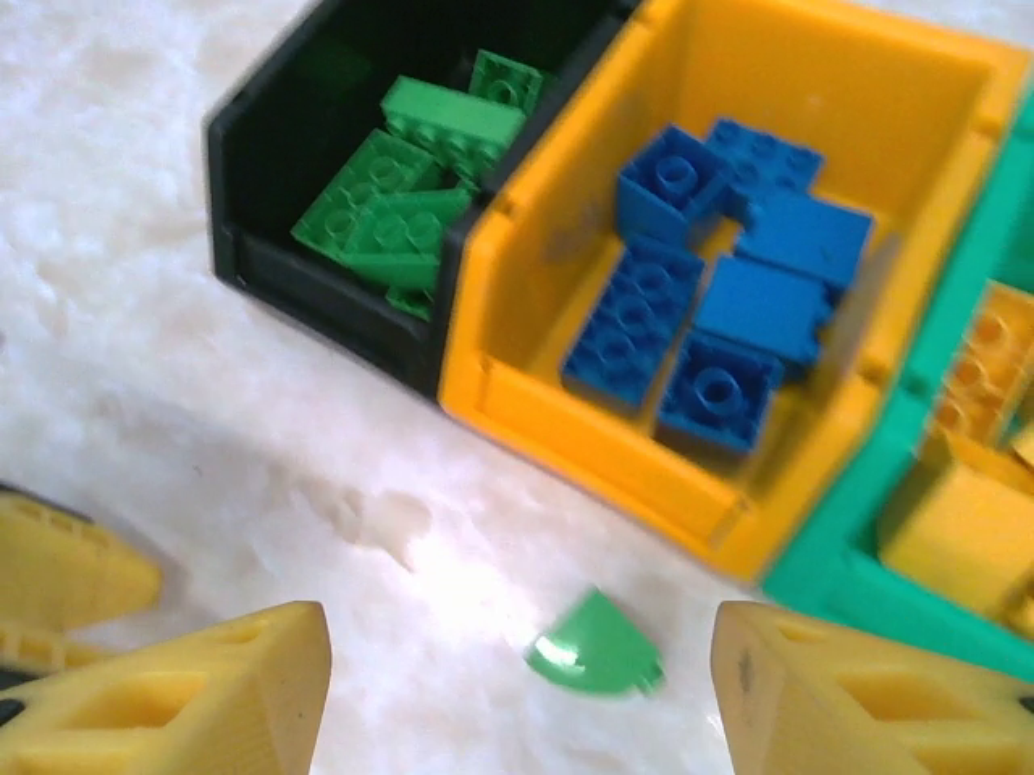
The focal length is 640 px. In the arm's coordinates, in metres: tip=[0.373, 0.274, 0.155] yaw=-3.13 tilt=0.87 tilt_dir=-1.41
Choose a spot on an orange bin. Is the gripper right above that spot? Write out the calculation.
Orange bin: pixel (808, 97)
Spot straight below the gripper: (579, 652)
Error right in the image ≈ 0.095 m
Error up in the image ≈ 0.191 m
Image right, in the arm's axes = (cos(yaw), sin(yaw)) = (cos(-3.13), sin(-3.13)) = (-1.000, -0.012)
Image up, in the arm's axes = (-sin(yaw), cos(yaw)) = (0.012, -1.000)
Move = error right × image right + error up × image up = 0.095 × (-1.000, -0.012) + 0.191 × (0.012, -1.000) = (-0.093, -0.192) m
New position = tip + move = (0.373, 0.274) + (-0.093, -0.192) = (0.280, 0.082) m
Distance to move = √((-0.093)² + (-0.192)²) = 0.213 m
Lined up (within 0.02 m)? 0.213 ≥ 0.02, so no
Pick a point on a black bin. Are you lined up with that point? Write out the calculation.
Black bin: pixel (259, 194)
Spot straight below the gripper: (579, 652)
Error right in the image ≈ -0.121 m
Error up in the image ≈ 0.173 m
Image right, in the arm's axes = (cos(yaw), sin(yaw)) = (cos(-3.13), sin(-3.13)) = (-1.000, -0.012)
Image up, in the arm's axes = (-sin(yaw), cos(yaw)) = (0.012, -1.000)
Move = error right × image right + error up × image up = -0.121 × (-1.000, -0.012) + 0.173 × (0.012, -1.000) = (0.123, -0.172) m
New position = tip + move = (0.373, 0.274) + (0.123, -0.172) = (0.496, 0.102) m
Distance to move = √(0.123² + (-0.172)²) = 0.211 m
Lined up (within 0.02 m)? 0.211 ≥ 0.02, so no
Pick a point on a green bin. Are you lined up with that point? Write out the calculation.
Green bin: pixel (840, 565)
Spot straight below the gripper: (579, 652)
Error right in the image ≈ 0.076 m
Error up in the image ≈ 0.022 m
Image right, in the arm's axes = (cos(yaw), sin(yaw)) = (cos(-3.13), sin(-3.13)) = (-1.000, -0.012)
Image up, in the arm's axes = (-sin(yaw), cos(yaw)) = (0.012, -1.000)
Move = error right × image right + error up × image up = 0.076 × (-1.000, -0.012) + 0.022 × (0.012, -1.000) = (-0.076, -0.023) m
New position = tip + move = (0.373, 0.274) + (-0.076, -0.023) = (0.297, 0.251) m
Distance to move = √((-0.076)² + (-0.023)²) = 0.079 m
Lined up (within 0.02 m)? 0.079 ≥ 0.02, so no
